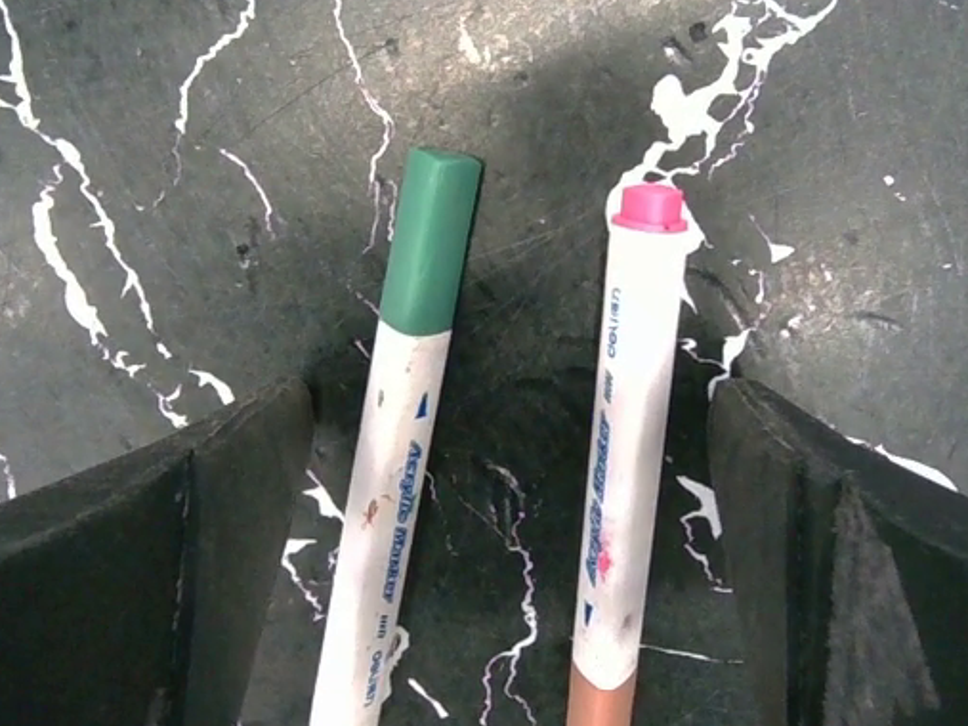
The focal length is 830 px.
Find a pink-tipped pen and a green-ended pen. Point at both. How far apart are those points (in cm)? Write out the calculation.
Pink-tipped pen: at (625, 446), depth ≈ 14.5 cm
Green-ended pen: at (401, 427), depth ≈ 14.3 cm
Gap across the image ≈ 3.9 cm
Depth gap = 14.5 - 14.3 = 0.2 cm
Distance = √(gap across the image² + depth gap²) = √(3.9² + 0.2²) = 3.9 cm
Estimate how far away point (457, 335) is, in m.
0.15
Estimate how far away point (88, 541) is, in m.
0.08
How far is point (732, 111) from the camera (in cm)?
14.0
